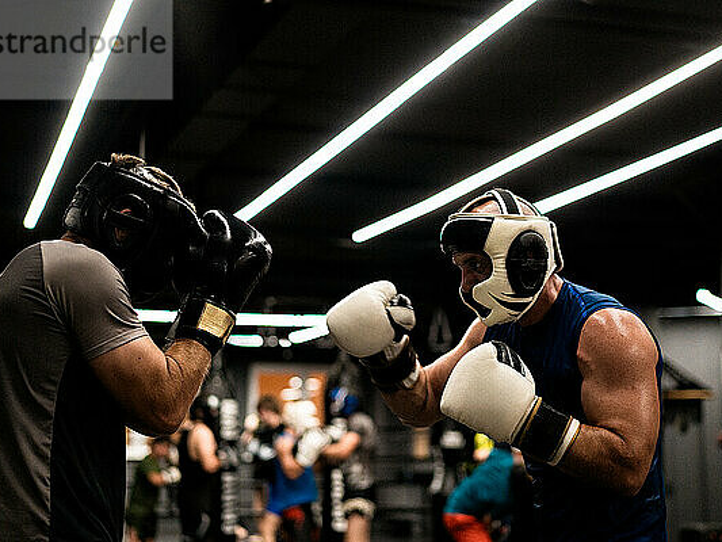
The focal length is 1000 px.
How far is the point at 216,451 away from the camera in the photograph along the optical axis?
8.25 metres

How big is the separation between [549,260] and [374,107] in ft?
11.3

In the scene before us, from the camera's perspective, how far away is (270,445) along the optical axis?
29.2 feet

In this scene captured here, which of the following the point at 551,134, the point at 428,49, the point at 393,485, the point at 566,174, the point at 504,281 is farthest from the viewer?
the point at 393,485

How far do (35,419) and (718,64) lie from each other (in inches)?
191

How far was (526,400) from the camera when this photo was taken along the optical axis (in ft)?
7.10

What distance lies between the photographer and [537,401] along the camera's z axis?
7.15 ft

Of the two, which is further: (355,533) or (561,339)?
(355,533)

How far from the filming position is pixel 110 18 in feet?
14.2

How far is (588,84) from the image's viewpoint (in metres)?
6.43

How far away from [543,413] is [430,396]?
667mm

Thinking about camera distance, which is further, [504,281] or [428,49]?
[428,49]

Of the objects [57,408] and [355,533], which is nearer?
[57,408]

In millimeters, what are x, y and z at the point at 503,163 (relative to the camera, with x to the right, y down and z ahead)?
(951, -720, 6675)

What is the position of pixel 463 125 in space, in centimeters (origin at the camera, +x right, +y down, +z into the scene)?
(79, -112, 770)

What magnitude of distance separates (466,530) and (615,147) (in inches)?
133

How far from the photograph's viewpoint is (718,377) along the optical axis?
45.7ft

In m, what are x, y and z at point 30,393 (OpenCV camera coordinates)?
(-0.62, 0.23, 1.88)

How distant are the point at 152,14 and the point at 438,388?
3189 millimetres

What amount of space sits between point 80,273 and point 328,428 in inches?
288

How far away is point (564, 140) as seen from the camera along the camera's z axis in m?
6.05

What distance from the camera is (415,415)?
2772 millimetres

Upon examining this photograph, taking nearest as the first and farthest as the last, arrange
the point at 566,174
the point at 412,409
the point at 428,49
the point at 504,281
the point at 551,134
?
the point at 504,281
the point at 412,409
the point at 428,49
the point at 551,134
the point at 566,174
